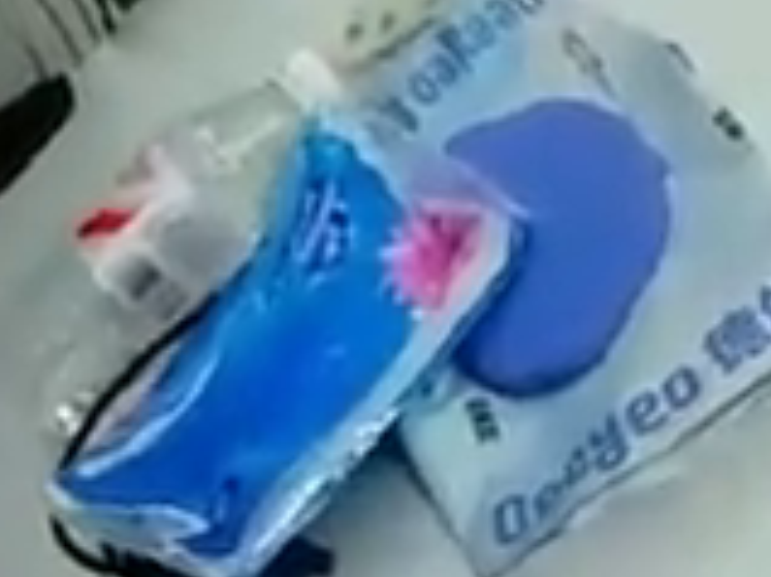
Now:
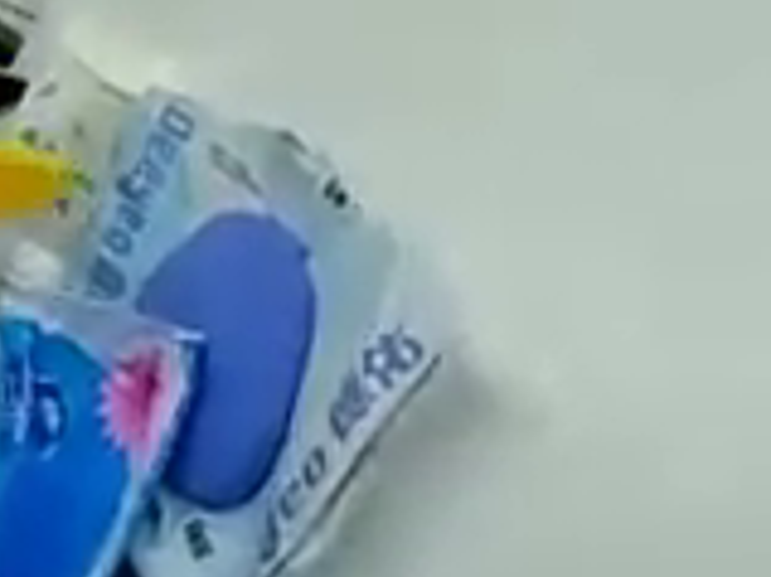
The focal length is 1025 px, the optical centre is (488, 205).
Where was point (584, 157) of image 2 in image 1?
out of view
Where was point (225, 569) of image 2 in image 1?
[515, 460]
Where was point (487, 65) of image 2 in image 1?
out of view
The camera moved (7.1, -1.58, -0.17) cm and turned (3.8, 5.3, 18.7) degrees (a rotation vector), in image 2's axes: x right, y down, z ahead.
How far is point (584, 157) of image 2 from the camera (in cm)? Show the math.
In image 1: out of view, so can't triangulate
Estimated depth ≈ 23.5 cm
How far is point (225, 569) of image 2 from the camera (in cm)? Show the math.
In image 1: (515, 460)
Lens distortion: too large to triangulate
Estimated depth ≈ 23.4 cm
